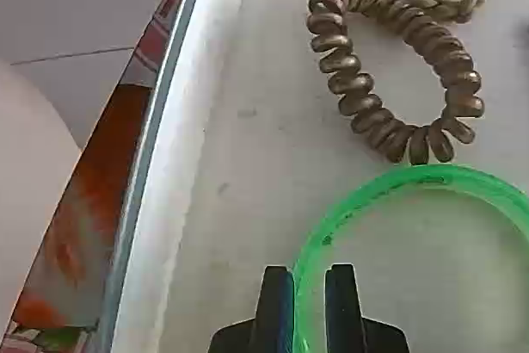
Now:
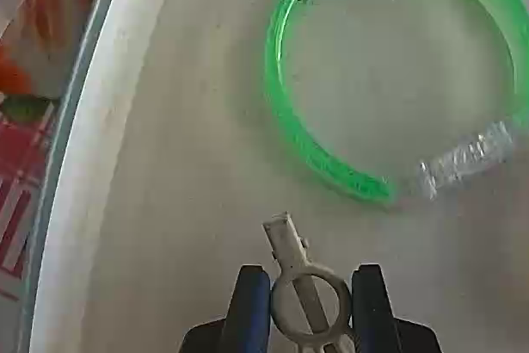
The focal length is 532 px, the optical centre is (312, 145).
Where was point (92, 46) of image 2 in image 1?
[113, 317]
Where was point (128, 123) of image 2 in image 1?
[160, 352]
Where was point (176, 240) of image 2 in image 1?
out of view
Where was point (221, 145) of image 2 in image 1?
out of view
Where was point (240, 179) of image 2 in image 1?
out of view
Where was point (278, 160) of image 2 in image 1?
out of view
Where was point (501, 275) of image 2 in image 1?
out of view
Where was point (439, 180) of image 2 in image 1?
out of view
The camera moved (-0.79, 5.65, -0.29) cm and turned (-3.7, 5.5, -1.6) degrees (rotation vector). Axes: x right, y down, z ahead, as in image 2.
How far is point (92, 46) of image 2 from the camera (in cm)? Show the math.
Match in image 1: (113, 317)
Lens distortion: too large to triangulate
Depth: about 11.8 cm
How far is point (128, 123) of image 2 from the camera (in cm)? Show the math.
Match in image 1: (160, 352)
Lens distortion: too large to triangulate
Depth: about 14.6 cm
